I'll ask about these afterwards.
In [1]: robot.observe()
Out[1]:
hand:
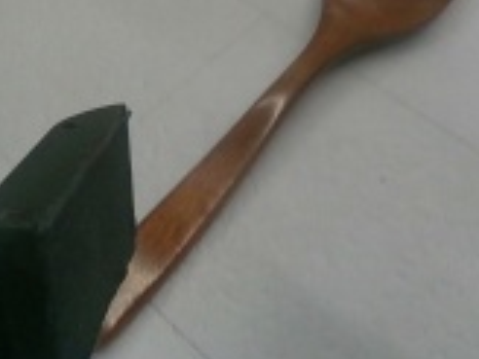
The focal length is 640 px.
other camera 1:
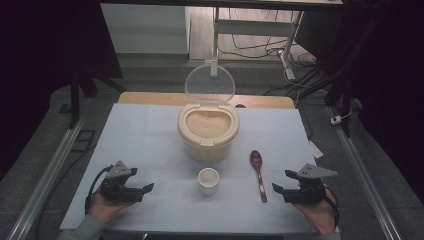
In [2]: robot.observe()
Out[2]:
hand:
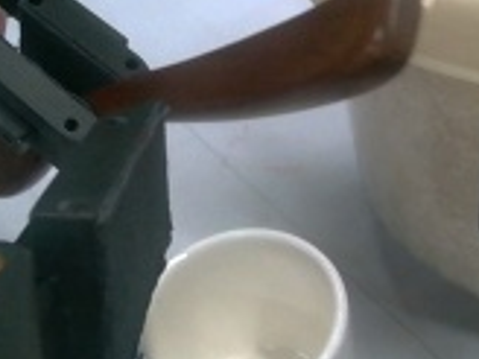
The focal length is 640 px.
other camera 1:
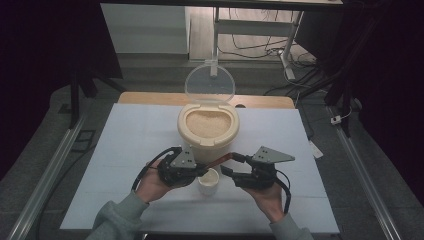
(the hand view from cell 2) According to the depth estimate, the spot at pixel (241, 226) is 31.3cm from the camera.
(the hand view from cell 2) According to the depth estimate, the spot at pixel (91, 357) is 7.8cm from the camera.
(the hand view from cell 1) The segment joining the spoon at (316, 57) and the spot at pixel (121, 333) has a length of 9.5cm.
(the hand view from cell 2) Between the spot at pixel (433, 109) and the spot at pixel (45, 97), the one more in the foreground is the spot at pixel (45, 97).
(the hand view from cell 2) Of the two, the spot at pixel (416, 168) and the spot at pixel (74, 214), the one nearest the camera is the spot at pixel (74, 214).
